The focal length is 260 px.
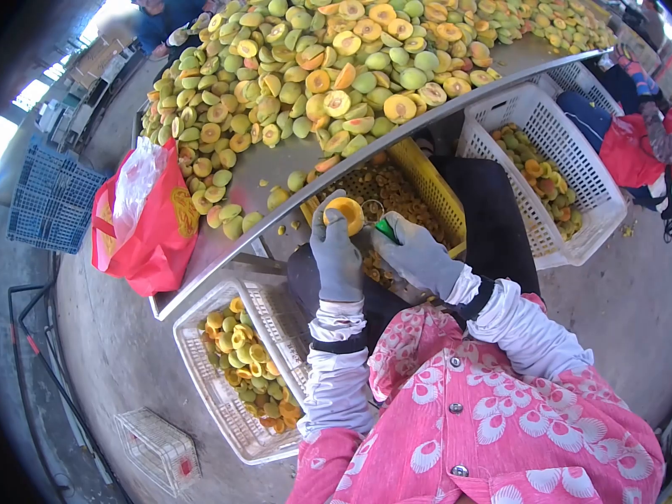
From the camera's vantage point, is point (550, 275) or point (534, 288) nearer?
point (534, 288)

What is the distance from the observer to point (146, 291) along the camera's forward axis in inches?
21.62

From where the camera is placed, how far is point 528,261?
1.395 feet

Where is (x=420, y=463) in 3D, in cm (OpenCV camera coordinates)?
(6.6, 17.9, 15.6)

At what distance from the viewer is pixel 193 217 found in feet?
1.819

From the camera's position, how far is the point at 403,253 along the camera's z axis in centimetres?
32.4

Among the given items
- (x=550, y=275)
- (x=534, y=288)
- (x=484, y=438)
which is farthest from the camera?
(x=550, y=275)

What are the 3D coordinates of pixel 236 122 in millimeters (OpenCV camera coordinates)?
(-275, -345, 597)

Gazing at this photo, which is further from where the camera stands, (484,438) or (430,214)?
(430,214)

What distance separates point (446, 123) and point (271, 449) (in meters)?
1.357

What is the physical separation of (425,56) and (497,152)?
0.313 metres

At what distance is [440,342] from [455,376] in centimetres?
13.0

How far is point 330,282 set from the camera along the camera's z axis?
332 millimetres

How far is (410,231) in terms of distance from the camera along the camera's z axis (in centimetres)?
32.3

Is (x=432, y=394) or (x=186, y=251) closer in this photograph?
(x=432, y=394)

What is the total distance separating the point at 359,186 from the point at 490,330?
29.13 inches

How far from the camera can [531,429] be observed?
5.27 inches

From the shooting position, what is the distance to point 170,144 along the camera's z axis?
0.495m

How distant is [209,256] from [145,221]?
22.4cm

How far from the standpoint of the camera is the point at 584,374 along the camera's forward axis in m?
0.157

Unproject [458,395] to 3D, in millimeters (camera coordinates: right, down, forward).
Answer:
(130, 156, 226)

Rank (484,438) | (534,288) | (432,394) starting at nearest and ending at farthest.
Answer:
(484,438)
(432,394)
(534,288)

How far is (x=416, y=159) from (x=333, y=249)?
0.451 m
